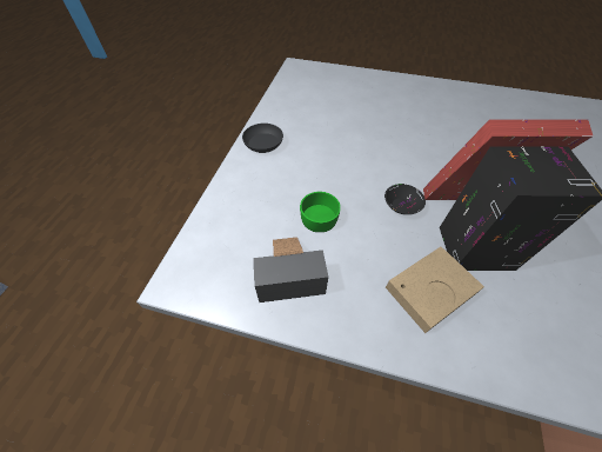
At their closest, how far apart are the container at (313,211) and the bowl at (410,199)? 9.9 cm
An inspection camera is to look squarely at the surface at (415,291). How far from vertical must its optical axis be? 0 degrees
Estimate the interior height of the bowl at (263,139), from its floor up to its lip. 2.1 cm
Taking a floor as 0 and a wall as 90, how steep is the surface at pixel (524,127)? 19 degrees
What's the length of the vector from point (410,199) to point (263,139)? 38.6 cm
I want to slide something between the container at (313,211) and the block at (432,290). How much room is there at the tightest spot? 15.2 cm
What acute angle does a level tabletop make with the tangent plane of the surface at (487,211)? 90 degrees
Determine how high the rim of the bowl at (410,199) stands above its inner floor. 2.3 cm
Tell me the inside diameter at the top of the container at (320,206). 7.4 cm
